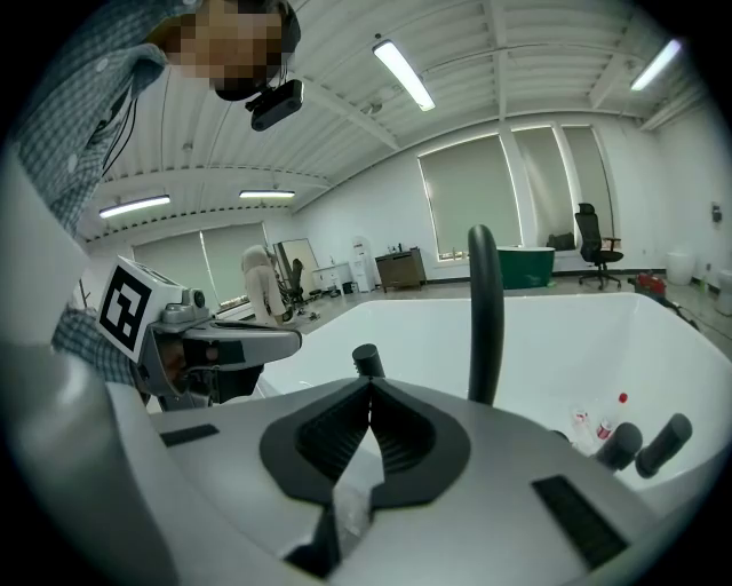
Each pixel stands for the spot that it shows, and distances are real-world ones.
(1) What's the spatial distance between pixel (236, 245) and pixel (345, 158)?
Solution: Best guess: 3.558 m.
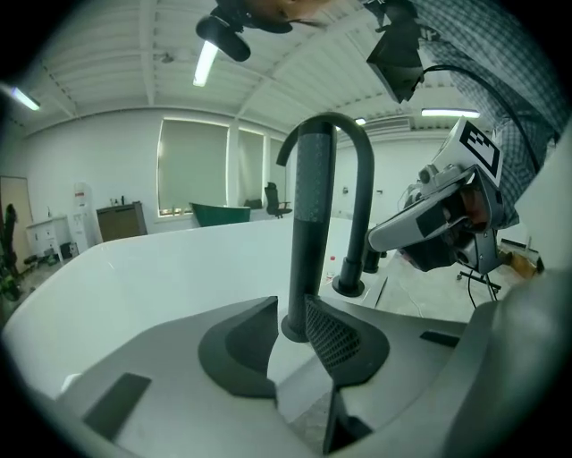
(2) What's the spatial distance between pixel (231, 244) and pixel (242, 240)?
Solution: Best guess: 0.071 m.
